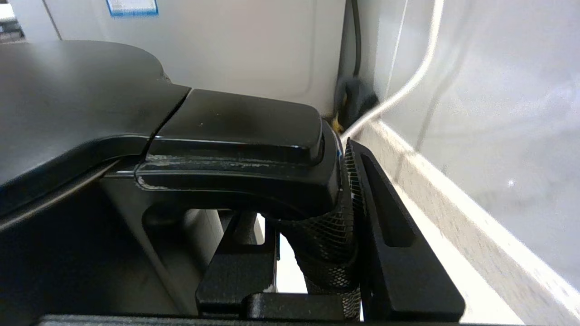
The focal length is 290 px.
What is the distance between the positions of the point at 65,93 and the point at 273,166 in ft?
0.217

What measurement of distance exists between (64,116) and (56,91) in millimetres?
16

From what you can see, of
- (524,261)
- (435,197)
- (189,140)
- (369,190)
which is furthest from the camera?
(435,197)

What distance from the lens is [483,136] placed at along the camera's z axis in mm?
256

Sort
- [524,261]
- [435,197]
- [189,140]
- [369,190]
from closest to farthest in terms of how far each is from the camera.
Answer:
[189,140], [369,190], [524,261], [435,197]

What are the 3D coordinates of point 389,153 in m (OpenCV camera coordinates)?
(0.122, -0.016, 0.369)

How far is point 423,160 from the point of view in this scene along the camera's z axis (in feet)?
1.080

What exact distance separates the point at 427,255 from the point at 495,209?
0.768ft

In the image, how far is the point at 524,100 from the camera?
0.219 m

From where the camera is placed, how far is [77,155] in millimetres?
66

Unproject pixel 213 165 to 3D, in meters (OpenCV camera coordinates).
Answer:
(-0.019, 0.000, 0.070)

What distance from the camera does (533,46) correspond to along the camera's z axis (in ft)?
0.685

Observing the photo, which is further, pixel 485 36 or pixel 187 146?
pixel 485 36

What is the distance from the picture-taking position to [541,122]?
0.694ft

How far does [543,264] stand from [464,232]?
0.062 metres

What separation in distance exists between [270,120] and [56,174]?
51 millimetres

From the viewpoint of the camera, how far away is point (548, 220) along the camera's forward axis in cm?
21.8

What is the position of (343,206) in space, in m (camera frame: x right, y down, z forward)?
(0.014, 0.011, 0.080)

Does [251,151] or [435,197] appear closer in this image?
[251,151]

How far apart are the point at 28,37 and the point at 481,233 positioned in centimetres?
45.5

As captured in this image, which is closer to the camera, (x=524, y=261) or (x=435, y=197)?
(x=524, y=261)

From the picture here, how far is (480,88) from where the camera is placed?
25.1cm

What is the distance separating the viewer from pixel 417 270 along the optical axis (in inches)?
2.77
